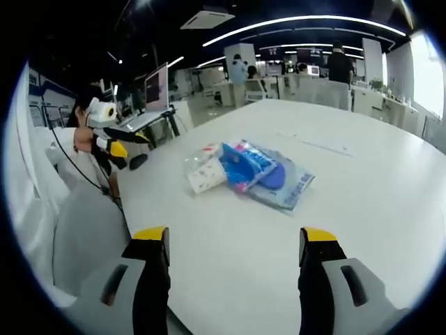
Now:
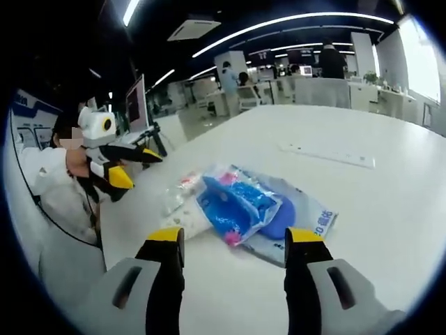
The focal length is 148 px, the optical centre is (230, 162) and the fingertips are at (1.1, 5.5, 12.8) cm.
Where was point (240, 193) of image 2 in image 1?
[248, 156]
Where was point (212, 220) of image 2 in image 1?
[227, 174]
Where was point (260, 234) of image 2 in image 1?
[260, 184]
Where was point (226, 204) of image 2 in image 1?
[237, 164]
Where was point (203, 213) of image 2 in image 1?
[222, 167]
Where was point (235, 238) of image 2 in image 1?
[243, 186]
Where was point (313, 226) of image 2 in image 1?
[297, 182]
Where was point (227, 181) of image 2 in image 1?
[238, 149]
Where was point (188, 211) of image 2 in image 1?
[211, 166]
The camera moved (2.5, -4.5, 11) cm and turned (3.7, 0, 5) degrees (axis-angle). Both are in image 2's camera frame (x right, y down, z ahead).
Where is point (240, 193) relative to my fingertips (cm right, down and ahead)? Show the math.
Match in image 1: (248, 156)
Lens distortion: small
With the camera's turn undone = (248, 156) rotated by (-3.7, 0, -5) degrees = (248, 164)
Disparity in y = 164 - 193 = -29 px
Pixels from centre = 164 - 162 = 2 px
Depth = (focal length * move down - pixels from centre * move ahead) / disparity = (148 * (-4.5) - 2 * 11) / (-29) = (-666 - 22) / (-29) = -688 / (-29) = 23.7 cm
Right of the camera: about 1.5 cm
Down from the camera: about 5.1 cm
From the fingertips = (right, down, depth) - fingertips = (1.5, 5.1, 23.7) - (1.1, 5.5, 12.8) = (0.4, -0.4, 10.9) cm
Between the fingers? no
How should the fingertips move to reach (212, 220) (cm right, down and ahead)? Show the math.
Match in image 1: (227, 174)
Lens distortion: too large to triangulate
Depth by eye: about 23.5 cm
Right of the camera: about -3.1 cm
Down from the camera: about 9.7 cm
From the fingertips = (right, down, depth) - fingertips = (-3.1, 9.7, 23.5) - (1.1, 5.5, 12.8) = (-4.2, 4.2, 10.7) cm
Between the fingers? no
